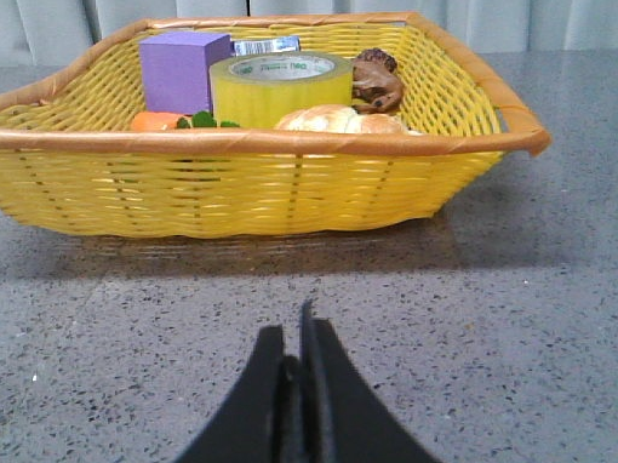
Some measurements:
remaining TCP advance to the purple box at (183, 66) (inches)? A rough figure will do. 16 in
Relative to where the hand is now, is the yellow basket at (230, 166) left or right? Left
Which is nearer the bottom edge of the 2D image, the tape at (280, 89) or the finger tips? The finger tips
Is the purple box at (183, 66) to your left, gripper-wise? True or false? True
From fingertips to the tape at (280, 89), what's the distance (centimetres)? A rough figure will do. 32 cm
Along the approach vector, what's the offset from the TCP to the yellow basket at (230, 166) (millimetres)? 155 mm
